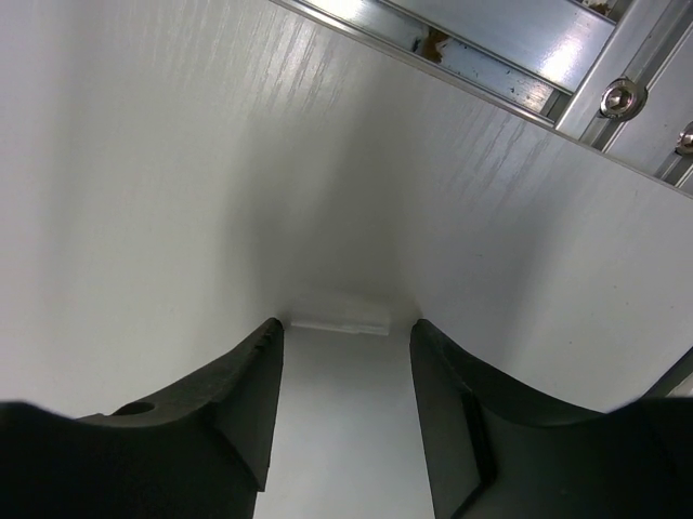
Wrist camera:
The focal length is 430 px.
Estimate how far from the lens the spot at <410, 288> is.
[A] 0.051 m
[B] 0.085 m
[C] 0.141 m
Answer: C
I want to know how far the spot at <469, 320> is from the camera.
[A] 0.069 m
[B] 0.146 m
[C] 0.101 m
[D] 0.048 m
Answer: B
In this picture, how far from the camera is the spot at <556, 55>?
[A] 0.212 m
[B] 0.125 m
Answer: B
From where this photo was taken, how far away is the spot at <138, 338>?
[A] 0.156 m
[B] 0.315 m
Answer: A
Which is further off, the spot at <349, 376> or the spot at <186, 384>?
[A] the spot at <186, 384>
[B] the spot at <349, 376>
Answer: B
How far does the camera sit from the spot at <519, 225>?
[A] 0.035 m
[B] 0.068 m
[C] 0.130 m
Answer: C
